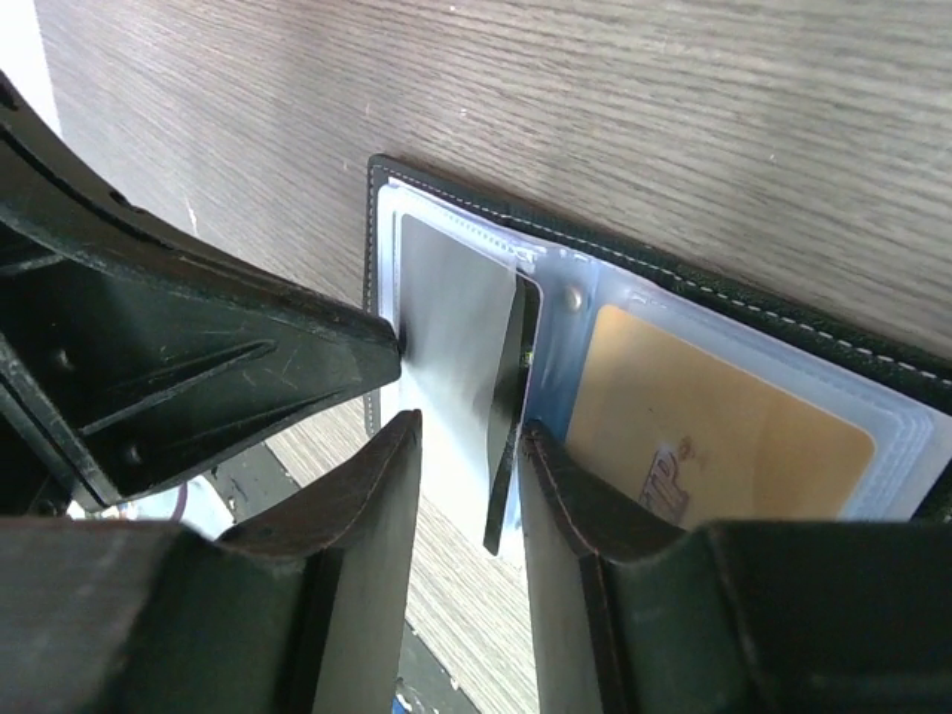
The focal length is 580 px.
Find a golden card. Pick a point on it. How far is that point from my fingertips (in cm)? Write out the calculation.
Where the fingertips would meet: pixel (467, 426), depth ≈ 14.9 cm
Golden card: pixel (679, 427), depth ≈ 11.5 cm
Ahead = object depth - fingertip depth = 11.5 - 14.9 = -3.4 cm
Right of the fingertips ≈ 4.2 cm
Down from the fingertips ≈ -0.4 cm
Straight-line distance = √(ahead² + right² + down²) = √((-3.4)² + 4.2² + (-0.4)²) = 5.4 cm
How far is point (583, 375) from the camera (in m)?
0.129
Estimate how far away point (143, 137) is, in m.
0.342
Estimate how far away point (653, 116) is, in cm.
10.9
